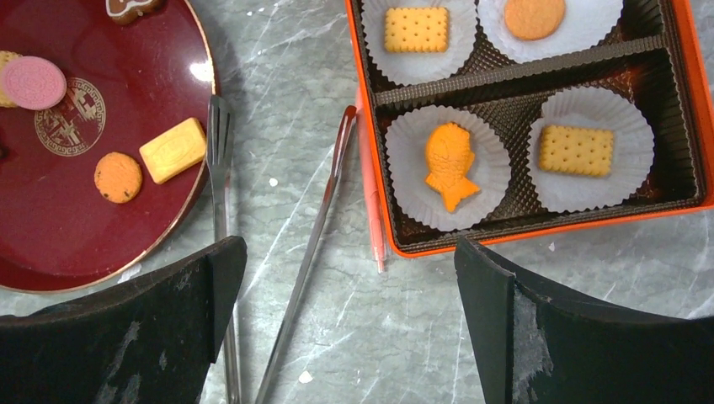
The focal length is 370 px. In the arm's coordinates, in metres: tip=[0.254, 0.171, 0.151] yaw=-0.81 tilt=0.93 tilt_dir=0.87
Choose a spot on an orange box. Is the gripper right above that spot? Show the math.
Orange box: at (678, 18)
Spot straight below the gripper: (383, 234)
Gap right in the image ≈ 0.183 m
Gap up in the image ≈ 0.132 m
Image right, in the arm's axes = (cos(yaw), sin(yaw)) = (cos(-0.81), sin(-0.81)) = (0.689, -0.724)
Image up, in the arm's axes = (-sin(yaw), cos(yaw)) = (0.724, 0.689)
Move = gap right × image right + gap up × image up = 0.183 × (0.689, -0.724) + 0.132 × (0.724, 0.689) = (0.222, -0.042) m
New position = tip + move = (0.254, 0.171) + (0.222, -0.042) = (0.476, 0.129) m
Length of the move = √(0.222² + (-0.042)²) = 0.226 m
Lined up (within 0.02 m)? 0.226 ≥ 0.02, so no
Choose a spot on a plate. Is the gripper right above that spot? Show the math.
Plate: at (137, 66)
Spot straight below the gripper: (383, 234)
Gap right in the image ≈ -0.214 m
Gap up in the image ≈ 0.145 m
Image right, in the arm's axes = (cos(yaw), sin(yaw)) = (cos(-0.81), sin(-0.81)) = (0.689, -0.724)
Image up, in the arm's axes = (-sin(yaw), cos(yaw)) = (0.724, 0.689)
Move = gap right × image right + gap up × image up = -0.214 × (0.689, -0.724) + 0.145 × (0.724, 0.689) = (-0.042, 0.255) m
New position = tip + move = (0.254, 0.171) + (-0.042, 0.255) = (0.212, 0.426) m
Length of the move = √((-0.042)² + 0.255²) = 0.258 m
Lined up (within 0.02 m)? 0.258 ≥ 0.02, so no
